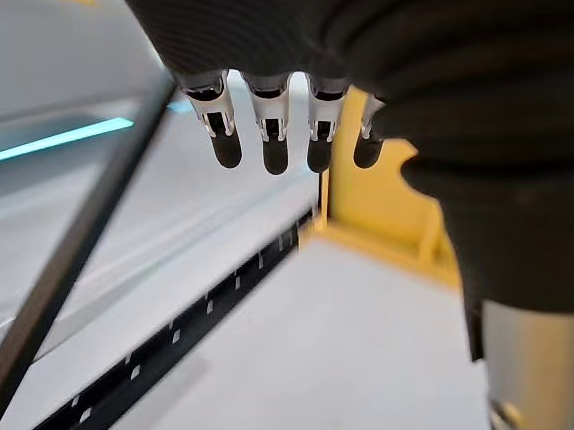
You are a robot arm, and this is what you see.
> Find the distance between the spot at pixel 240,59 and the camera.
0.076 m
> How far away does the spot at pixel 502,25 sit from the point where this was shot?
0.039 m
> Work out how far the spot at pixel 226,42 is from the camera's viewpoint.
0.071 m
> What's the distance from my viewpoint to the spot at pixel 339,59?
0.064 m
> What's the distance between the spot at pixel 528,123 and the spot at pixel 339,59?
0.038 m
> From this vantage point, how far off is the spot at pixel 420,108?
0.051 m
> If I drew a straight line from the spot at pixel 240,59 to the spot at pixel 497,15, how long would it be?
0.056 m
